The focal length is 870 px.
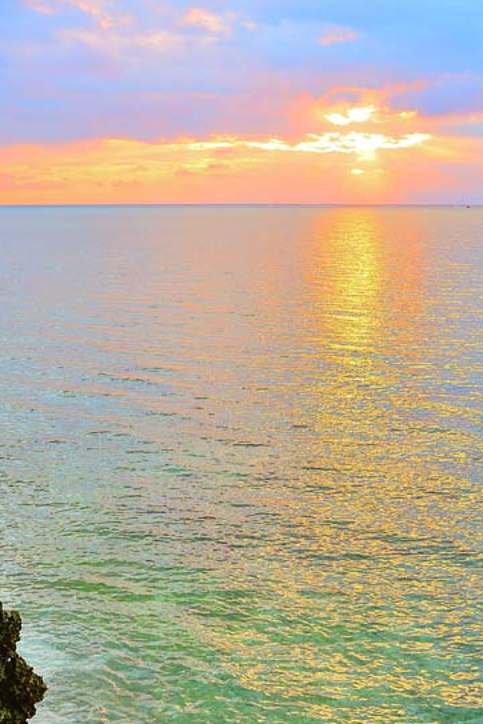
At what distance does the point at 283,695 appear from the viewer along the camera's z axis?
12.0 m

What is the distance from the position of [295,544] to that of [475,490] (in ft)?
19.6

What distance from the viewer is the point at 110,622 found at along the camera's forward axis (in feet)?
46.2

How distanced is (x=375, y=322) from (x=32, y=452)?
1279 inches

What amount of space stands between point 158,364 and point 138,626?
23.7 metres

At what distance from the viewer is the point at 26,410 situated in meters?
29.0

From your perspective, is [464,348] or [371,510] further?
[464,348]

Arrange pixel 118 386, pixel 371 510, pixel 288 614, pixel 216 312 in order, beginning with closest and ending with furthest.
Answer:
1. pixel 288 614
2. pixel 371 510
3. pixel 118 386
4. pixel 216 312

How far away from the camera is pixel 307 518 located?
19428 millimetres

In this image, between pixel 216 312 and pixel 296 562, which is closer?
pixel 296 562

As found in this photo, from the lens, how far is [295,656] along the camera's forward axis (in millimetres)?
13164

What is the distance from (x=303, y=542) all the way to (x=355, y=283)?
61872 mm

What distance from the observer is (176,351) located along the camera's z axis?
133 feet

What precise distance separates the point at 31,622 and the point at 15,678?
3631 millimetres

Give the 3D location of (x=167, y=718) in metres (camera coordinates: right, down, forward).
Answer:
(-0.97, 4.63, 11.34)

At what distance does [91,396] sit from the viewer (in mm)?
30895

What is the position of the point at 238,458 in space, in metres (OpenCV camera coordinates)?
(-0.11, 2.64, 23.92)

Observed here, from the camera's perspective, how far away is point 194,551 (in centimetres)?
1722

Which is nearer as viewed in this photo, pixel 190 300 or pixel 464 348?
pixel 464 348

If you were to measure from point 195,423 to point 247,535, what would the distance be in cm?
957

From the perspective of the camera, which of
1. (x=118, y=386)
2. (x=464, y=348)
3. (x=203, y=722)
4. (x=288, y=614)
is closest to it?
(x=203, y=722)

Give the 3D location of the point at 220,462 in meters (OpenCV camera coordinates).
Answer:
(-0.57, 2.71, 23.47)

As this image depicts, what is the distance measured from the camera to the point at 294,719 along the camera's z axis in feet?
37.5
